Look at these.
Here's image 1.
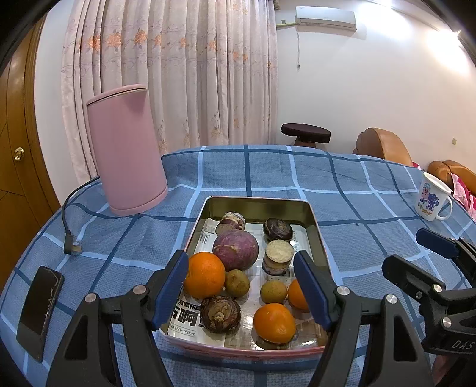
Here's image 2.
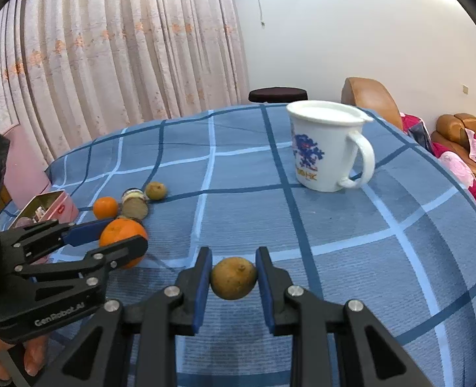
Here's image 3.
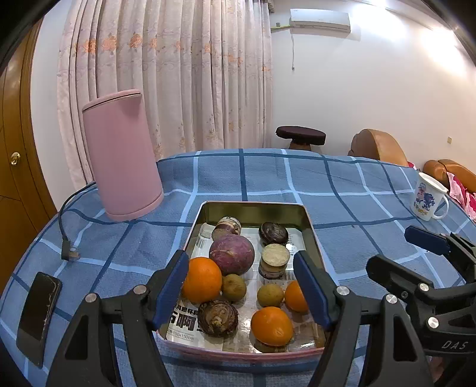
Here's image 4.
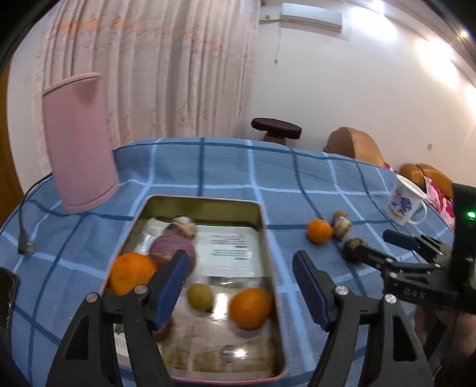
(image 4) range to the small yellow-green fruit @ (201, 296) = 6 inches
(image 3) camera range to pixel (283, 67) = 78 inches
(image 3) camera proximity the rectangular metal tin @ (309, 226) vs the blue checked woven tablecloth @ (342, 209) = The rectangular metal tin
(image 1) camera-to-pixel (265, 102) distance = 80 inches
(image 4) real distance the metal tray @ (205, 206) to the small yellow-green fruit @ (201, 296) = 5 inches
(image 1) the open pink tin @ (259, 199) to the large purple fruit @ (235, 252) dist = 4 inches
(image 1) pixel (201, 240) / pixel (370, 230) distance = 11 inches
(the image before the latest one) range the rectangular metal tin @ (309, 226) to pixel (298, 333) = 5 inches
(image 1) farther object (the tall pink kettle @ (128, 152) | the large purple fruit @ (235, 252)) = The tall pink kettle
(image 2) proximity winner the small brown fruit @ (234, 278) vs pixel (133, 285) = The small brown fruit @ (234, 278)
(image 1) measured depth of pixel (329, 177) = 15 inches
